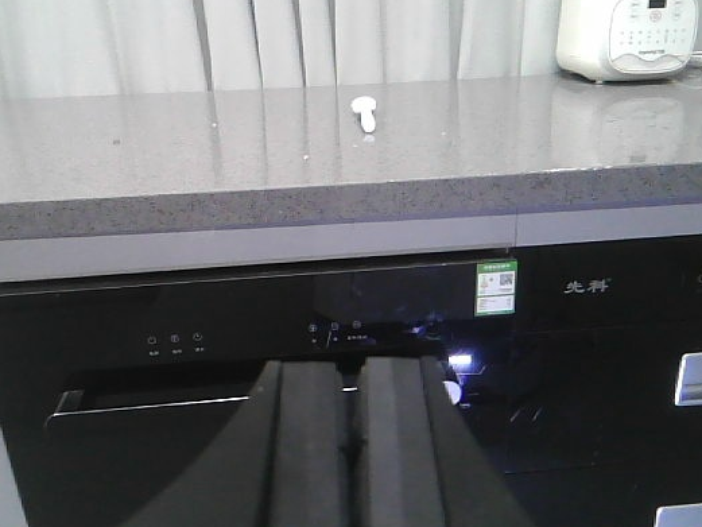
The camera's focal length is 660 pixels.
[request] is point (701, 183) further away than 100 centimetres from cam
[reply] nope
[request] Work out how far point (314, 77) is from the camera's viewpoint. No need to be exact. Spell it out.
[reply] one hundred twenty-five centimetres
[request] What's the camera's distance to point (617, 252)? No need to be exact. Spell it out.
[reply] seventy-five centimetres
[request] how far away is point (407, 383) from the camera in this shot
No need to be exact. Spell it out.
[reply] eleven centimetres
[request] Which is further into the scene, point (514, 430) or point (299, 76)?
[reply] point (299, 76)
